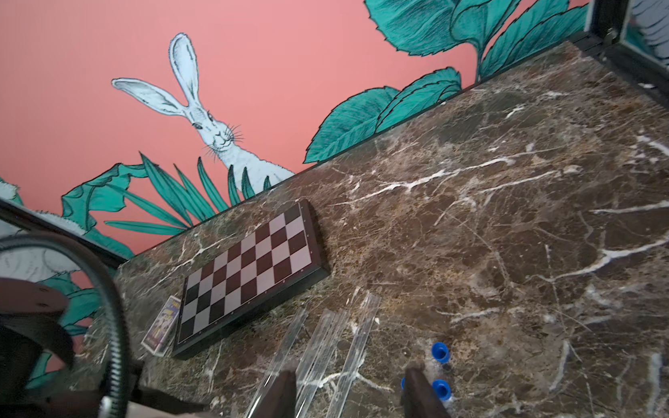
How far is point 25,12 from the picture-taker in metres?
0.429

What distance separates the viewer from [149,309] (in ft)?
1.895

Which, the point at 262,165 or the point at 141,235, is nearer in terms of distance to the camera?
the point at 262,165

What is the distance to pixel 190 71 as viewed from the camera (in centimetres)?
48.5

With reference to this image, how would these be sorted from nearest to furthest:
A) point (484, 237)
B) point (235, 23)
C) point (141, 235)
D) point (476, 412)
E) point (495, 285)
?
1. point (476, 412)
2. point (495, 285)
3. point (484, 237)
4. point (235, 23)
5. point (141, 235)

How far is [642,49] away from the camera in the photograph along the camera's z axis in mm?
398

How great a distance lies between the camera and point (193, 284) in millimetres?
499

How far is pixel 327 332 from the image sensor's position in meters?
0.337

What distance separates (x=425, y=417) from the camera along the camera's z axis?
0.064 meters

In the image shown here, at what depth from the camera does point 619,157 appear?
0.285m

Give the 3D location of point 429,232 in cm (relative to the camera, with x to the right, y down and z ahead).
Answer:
(12.5, 2.9, 34.9)

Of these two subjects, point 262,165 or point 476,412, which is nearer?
point 476,412

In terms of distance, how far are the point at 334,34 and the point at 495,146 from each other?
0.299 meters

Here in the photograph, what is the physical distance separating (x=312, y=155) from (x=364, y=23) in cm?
25.0

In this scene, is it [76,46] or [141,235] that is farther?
[141,235]

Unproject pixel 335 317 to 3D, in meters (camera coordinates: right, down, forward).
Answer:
(0.002, 0.131, 0.342)

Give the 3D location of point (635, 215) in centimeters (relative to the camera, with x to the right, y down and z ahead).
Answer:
(29.1, 0.5, 24.8)

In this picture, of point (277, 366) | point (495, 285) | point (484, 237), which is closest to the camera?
point (495, 285)

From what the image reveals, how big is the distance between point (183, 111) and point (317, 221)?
0.324 m

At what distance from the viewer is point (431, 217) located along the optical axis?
14.19 inches

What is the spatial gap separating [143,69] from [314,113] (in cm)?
29.2

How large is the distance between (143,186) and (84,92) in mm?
198

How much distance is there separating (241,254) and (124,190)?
38.5 centimetres
